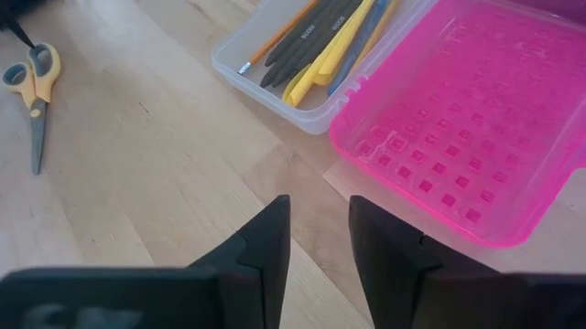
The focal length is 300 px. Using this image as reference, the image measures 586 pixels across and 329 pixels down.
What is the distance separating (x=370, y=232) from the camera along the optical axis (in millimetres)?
82

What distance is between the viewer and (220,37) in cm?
32.8

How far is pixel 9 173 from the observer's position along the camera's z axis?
30.0 centimetres

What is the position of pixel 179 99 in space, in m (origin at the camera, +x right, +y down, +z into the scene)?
(-0.114, -0.067, 0.300)

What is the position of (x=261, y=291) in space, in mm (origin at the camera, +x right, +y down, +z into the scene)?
(-7, 27, 62)

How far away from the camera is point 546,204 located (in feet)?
0.610

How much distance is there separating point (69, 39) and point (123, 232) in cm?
30.7

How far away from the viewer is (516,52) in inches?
9.42

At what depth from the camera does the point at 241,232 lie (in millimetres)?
76

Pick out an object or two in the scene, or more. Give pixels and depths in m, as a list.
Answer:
- open supply box (403, 101): 0.239 m

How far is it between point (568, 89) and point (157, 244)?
0.332 meters

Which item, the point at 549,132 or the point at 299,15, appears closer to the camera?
the point at 549,132

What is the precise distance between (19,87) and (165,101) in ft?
0.685

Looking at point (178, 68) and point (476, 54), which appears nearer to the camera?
point (476, 54)

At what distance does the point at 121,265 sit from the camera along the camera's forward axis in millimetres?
230

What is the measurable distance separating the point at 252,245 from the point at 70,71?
0.409m

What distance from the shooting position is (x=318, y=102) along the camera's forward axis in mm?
260

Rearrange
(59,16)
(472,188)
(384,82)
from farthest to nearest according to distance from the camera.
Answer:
(59,16) > (384,82) > (472,188)
